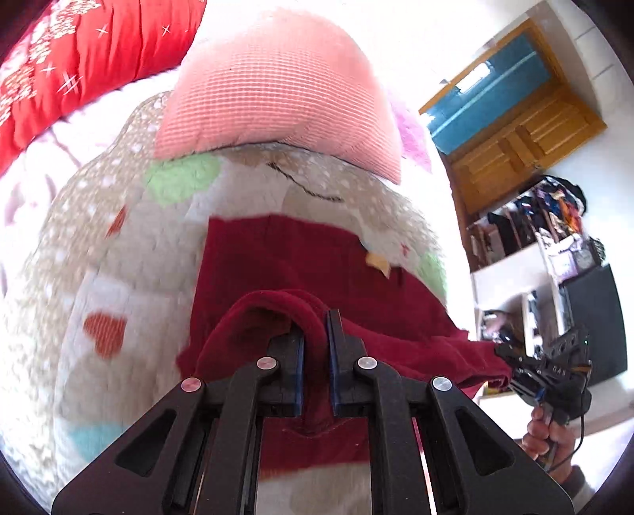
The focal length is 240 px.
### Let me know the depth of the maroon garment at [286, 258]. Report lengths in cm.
24.6 cm

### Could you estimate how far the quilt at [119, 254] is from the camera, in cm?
16.9 cm

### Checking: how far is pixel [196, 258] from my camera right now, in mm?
209 mm

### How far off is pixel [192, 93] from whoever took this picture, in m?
0.188 m

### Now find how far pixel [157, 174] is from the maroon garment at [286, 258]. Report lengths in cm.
16.7 cm

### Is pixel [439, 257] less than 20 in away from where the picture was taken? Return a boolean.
true

